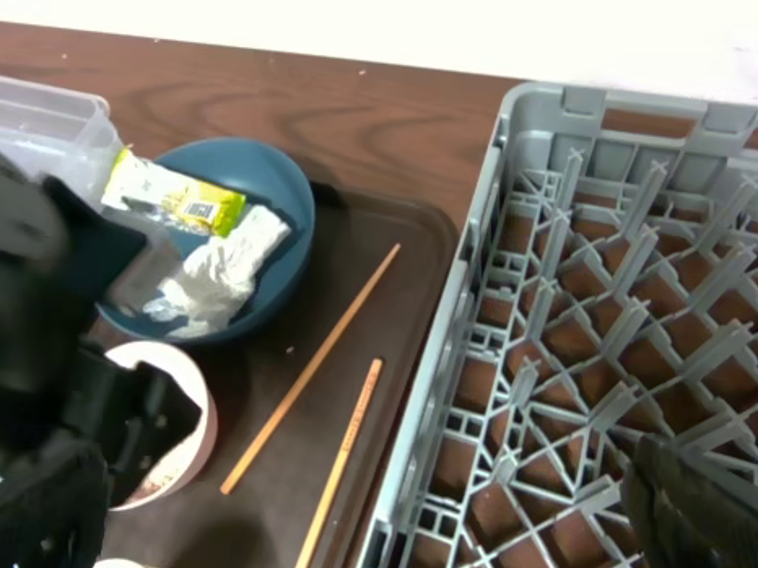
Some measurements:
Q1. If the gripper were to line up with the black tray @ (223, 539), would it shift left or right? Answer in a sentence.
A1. To bring the tool in line with the black tray @ (223, 539), nudge it left.

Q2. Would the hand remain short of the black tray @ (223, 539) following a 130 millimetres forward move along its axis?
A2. yes

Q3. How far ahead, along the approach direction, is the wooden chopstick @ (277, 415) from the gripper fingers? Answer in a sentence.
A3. The approach-axis offset between the TCP and the wooden chopstick @ (277, 415) is 25.4 centimetres.

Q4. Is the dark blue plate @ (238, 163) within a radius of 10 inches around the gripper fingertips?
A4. no

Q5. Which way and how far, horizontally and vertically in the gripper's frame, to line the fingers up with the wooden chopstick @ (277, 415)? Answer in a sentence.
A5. Aligning the claw with the wooden chopstick @ (277, 415) in the gripper's frame takes 6.3 centimetres left and 18.2 centimetres down.

